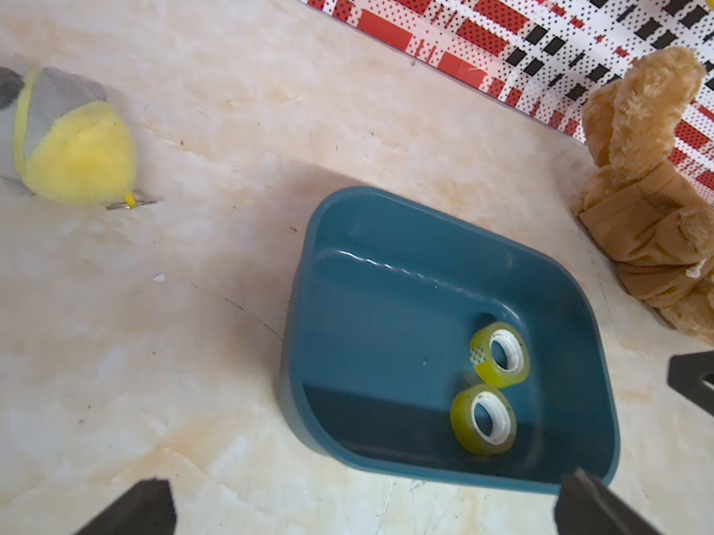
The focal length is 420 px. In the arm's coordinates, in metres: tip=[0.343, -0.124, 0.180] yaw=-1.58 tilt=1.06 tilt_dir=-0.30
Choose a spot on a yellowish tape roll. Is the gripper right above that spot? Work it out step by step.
Yellowish tape roll: pixel (500, 336)
Where the gripper would land: (221, 513)
Error right in the image ≈ 0.206 m
Error up in the image ≈ 0.122 m
Image right, in the arm's axes = (cos(yaw), sin(yaw)) = (cos(-1.58), sin(-1.58)) = (-0.009, -1.000)
Image up, in the arm's axes = (-sin(yaw), cos(yaw)) = (1.000, -0.009)
Move = error right × image right + error up × image up = 0.206 × (-0.009, -1.000) + 0.122 × (1.000, -0.009) = (0.120, -0.207) m
New position = tip + move = (0.343, -0.124) + (0.120, -0.207) = (0.463, -0.331) m
Length of the move = √(0.120² + (-0.207)²) = 0.239 m
Lined up (within 0.02 m)? 0.239 ≥ 0.02, so no
